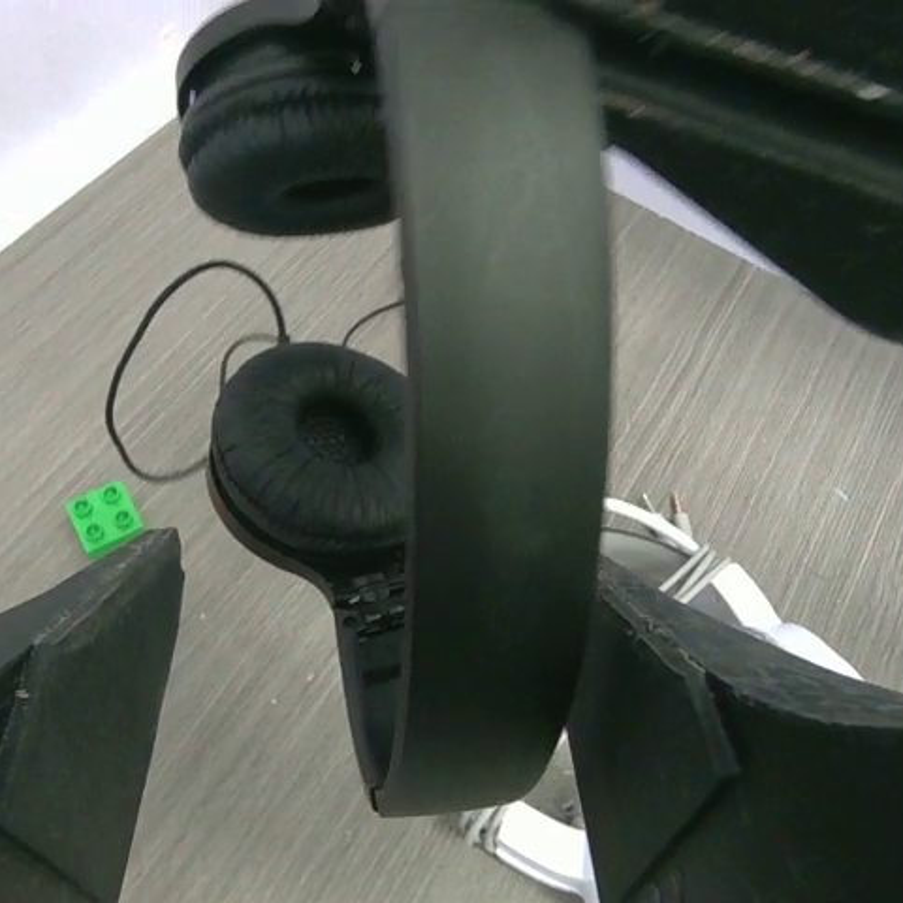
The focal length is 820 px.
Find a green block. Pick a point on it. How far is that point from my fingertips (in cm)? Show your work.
Where the fingertips would meet: pixel (360, 554), depth ≈ 14.9 cm
Green block: pixel (106, 516), depth ≈ 42.6 cm
Ahead = object depth − fingertip depth = 42.6 − 14.9 = 27.7 cm
Right of the fingertips ≈ -13.8 cm
Down from the fingertips ≈ 1.4 cm
Straight-line distance = √(ahead² + right² + down²) = √(27.7² + (-13.8)² + 1.4²) = 31.0 cm
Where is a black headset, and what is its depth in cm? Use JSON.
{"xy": [476, 113], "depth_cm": 8.1}
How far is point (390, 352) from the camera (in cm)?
51.4
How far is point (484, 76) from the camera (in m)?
0.081
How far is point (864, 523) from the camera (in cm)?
47.9
